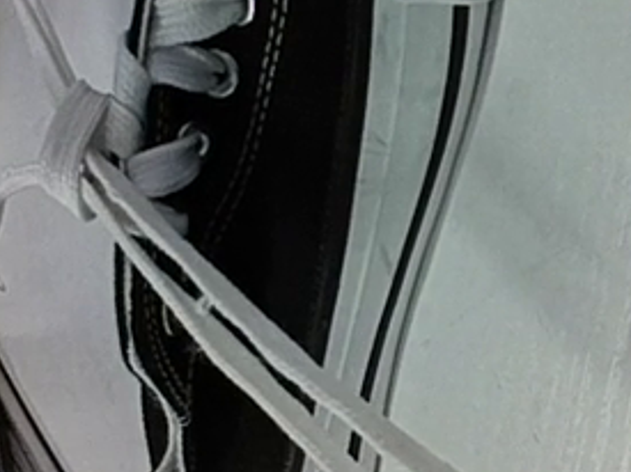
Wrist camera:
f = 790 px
Please tell me whether pixel (207,253) or pixel (519,129) is farther from the camera. Tell me briefly. Of pixel (207,253) and pixel (519,129), the more remote from the camera is pixel (207,253).
Please tell me whether pixel (347,282) or pixel (230,466) is farther from the camera. Tell me briefly. Of pixel (347,282) and pixel (230,466), the more remote from the camera is pixel (230,466).
Please tell me whether pixel (205,56) or pixel (411,17) is farther from the camera. Tell me briefly. Of pixel (205,56) and pixel (411,17), the more remote from the camera is pixel (205,56).
Quick one: depth of pixel (306,95)? Tell me briefly. The camera is separated from pixel (306,95) by 14 cm.
